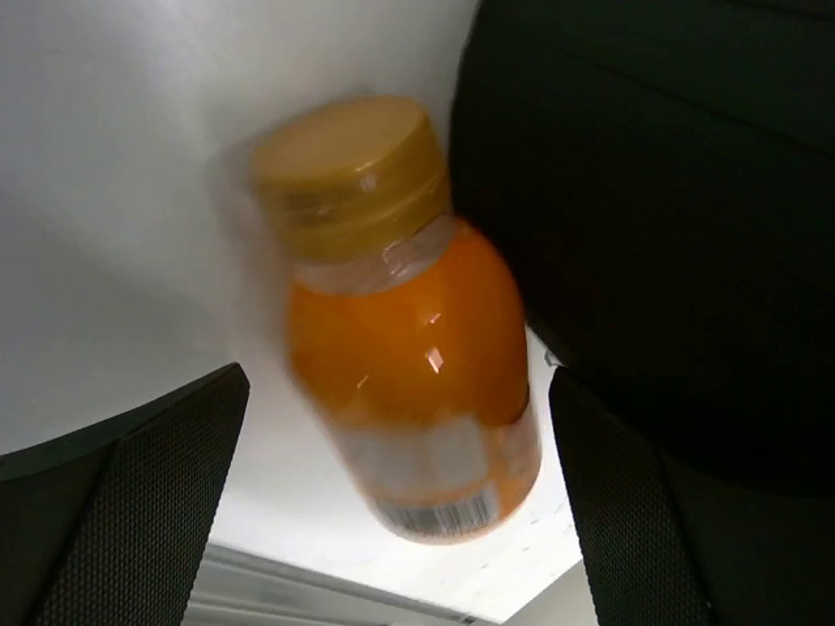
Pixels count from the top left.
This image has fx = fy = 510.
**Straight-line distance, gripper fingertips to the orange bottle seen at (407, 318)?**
4.6 centimeters.

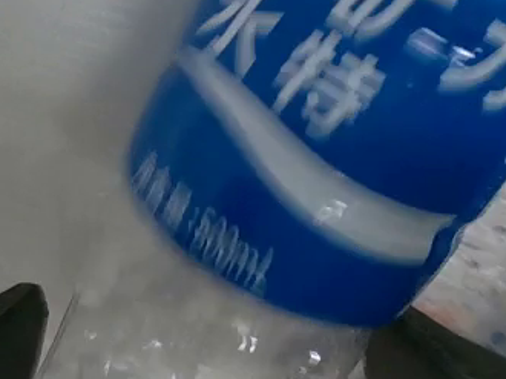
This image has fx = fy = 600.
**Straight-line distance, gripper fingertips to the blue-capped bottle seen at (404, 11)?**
8.6 centimeters.

